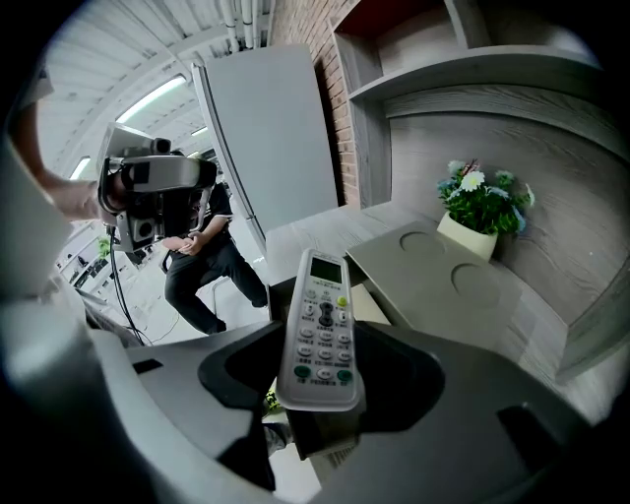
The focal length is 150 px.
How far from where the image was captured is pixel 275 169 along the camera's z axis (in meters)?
0.678

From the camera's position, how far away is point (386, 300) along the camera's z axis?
0.676ft

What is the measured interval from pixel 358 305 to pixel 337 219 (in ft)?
1.028

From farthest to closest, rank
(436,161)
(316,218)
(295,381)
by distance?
1. (316,218)
2. (436,161)
3. (295,381)

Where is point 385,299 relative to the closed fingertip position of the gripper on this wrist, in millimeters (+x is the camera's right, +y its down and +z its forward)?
(107, 22, 102)

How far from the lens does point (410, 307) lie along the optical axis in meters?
0.153

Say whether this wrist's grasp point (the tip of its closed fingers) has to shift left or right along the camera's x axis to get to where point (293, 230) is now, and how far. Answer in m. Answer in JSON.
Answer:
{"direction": "left", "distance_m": 0.071}

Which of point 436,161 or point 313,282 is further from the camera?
point 436,161

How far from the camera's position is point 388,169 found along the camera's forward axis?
428 millimetres

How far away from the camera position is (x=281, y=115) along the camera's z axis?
0.544m

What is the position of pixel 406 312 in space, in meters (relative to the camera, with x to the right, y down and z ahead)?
(0.100, 0.072, 0.151)

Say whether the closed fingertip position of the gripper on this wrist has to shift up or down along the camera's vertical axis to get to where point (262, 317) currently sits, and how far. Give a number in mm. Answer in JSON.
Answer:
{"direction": "down", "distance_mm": 444}

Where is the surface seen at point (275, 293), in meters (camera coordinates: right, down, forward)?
(-0.075, 0.075, 0.245)

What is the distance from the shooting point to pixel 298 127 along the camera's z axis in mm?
600

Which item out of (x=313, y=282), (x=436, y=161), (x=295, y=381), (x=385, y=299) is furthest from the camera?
(x=436, y=161)

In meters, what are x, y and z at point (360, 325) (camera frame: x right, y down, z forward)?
(0.027, 0.049, 0.088)

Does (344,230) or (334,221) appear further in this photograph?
(334,221)

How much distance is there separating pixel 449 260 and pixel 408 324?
0.132 meters

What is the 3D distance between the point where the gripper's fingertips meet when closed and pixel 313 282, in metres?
0.029

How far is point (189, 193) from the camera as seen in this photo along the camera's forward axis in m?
0.128

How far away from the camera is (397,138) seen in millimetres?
352

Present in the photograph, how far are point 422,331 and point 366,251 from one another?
147mm

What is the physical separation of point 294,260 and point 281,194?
1.783 ft

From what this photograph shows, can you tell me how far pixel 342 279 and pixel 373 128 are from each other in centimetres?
45.6

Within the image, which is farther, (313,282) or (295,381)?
(313,282)

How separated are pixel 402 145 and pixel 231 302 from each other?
4.982 feet

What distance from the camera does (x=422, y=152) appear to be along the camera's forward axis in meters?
0.300
